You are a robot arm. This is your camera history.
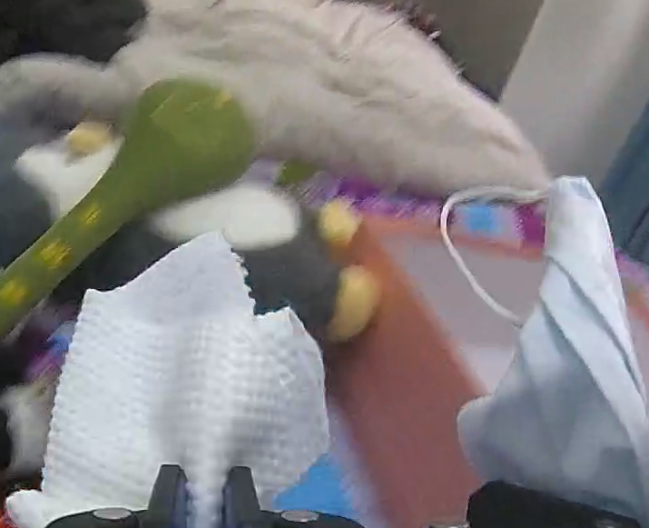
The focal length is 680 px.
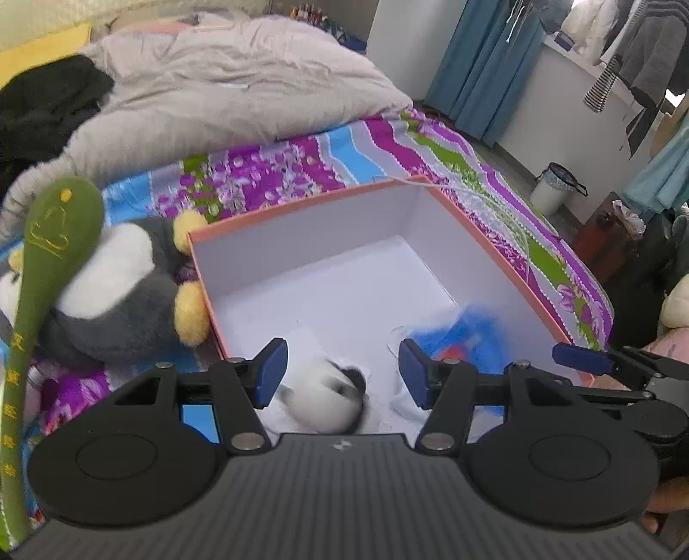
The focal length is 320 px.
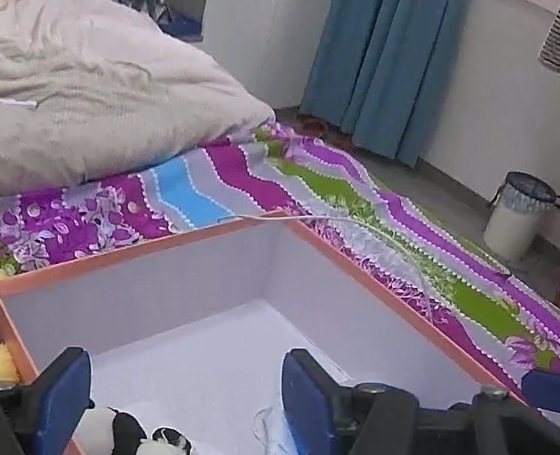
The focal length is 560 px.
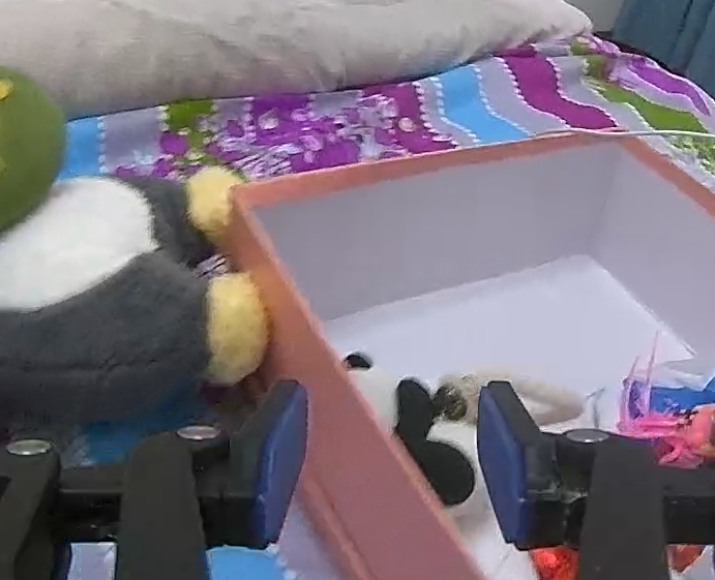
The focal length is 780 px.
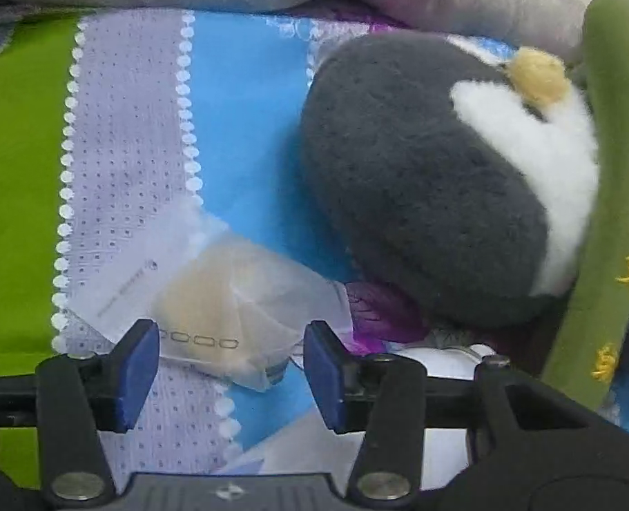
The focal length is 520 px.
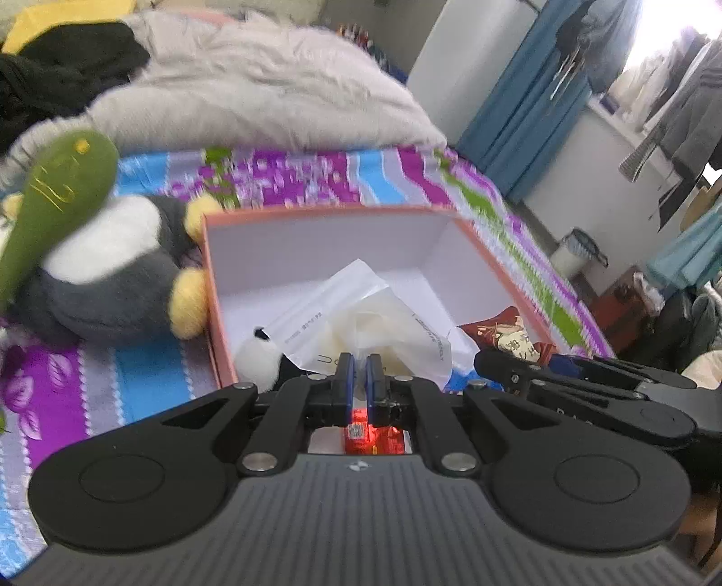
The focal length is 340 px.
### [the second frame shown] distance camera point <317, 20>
143.3 centimeters

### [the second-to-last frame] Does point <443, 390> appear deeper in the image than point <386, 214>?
no

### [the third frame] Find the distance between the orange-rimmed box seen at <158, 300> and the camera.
52.5 centimeters

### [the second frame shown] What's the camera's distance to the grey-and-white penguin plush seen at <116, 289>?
24.7 centimeters

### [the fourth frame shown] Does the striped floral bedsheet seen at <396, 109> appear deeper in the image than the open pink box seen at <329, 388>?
yes

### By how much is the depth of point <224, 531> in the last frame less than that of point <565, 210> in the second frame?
175.2 centimeters

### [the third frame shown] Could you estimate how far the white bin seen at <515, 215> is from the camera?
205.8 centimeters

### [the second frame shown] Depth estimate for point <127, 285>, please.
25.3 centimeters

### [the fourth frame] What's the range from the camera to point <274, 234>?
45.6 centimeters

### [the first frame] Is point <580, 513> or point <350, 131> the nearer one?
point <580, 513>

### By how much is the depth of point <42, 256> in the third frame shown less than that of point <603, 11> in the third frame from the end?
180.1 centimeters

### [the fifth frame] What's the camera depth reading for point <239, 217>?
23.5 centimeters

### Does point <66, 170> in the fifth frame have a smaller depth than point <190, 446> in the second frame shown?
no

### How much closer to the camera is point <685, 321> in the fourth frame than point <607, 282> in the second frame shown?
71.1 centimeters

